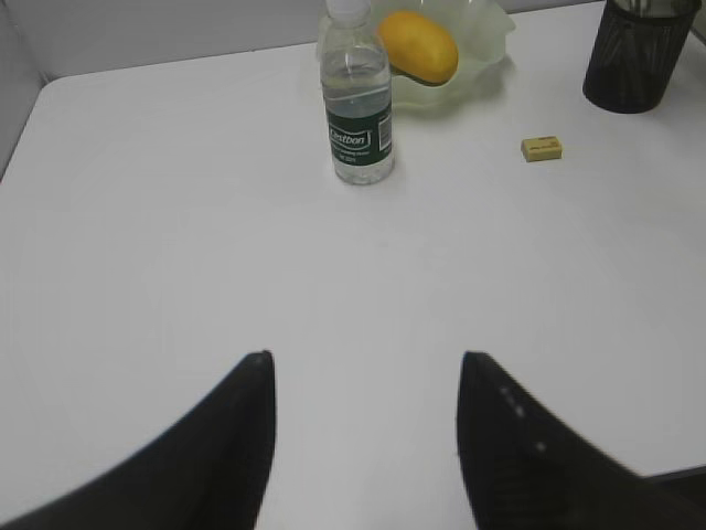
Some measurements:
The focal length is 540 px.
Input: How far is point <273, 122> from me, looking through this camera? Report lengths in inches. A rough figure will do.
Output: Around 23 in.
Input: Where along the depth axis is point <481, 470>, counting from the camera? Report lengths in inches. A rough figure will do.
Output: Around 4 in.
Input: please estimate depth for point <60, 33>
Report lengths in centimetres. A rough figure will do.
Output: Around 64 cm.
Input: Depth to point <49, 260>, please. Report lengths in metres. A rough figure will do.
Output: Around 0.48 m.
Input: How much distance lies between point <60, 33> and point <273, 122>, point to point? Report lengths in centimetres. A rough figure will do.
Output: Around 29 cm.
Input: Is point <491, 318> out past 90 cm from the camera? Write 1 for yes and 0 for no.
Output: 0
